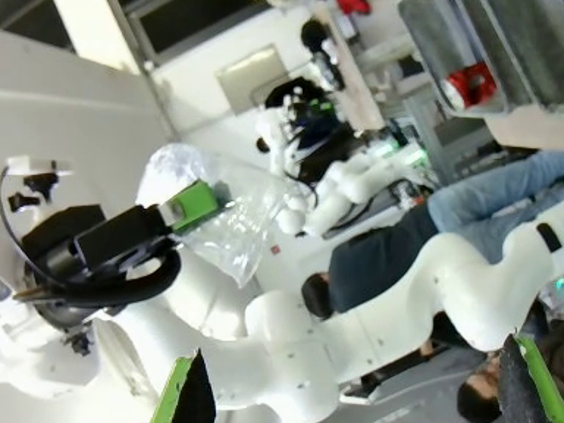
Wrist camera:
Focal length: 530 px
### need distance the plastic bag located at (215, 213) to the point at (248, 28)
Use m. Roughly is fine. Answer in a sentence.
The actual distance between the plastic bag located at (215, 213) and the point at (248, 28) is close to 6.05 meters.

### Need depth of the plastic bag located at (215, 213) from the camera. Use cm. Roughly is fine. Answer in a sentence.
Relative to the camera, the plastic bag located at (215, 213) sits at a depth of 41 centimeters.

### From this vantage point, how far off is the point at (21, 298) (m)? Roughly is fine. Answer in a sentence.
The distance from the camera to the point at (21, 298) is 0.41 meters.

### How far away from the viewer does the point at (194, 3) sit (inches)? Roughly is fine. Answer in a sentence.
The point at (194, 3) appears at a camera distance of 236 inches.

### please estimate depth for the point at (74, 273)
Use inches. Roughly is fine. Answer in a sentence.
From the lens, the point at (74, 273) is about 16 inches away.

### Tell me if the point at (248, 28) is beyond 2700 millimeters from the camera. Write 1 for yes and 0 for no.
1

